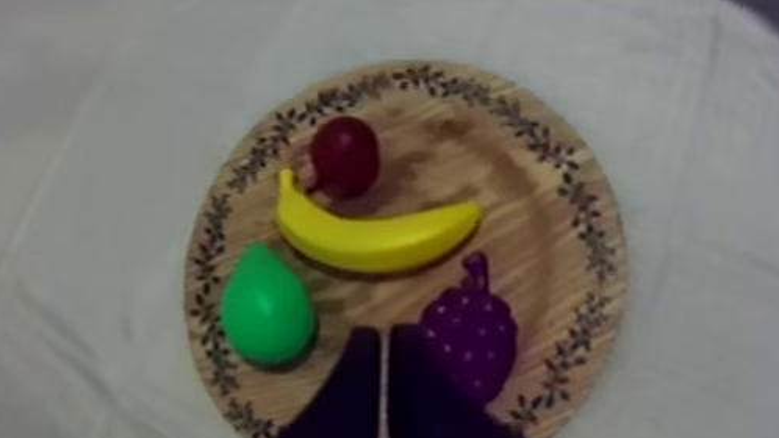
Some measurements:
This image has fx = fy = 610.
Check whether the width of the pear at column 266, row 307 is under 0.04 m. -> no
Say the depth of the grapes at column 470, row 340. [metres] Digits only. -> 0.348
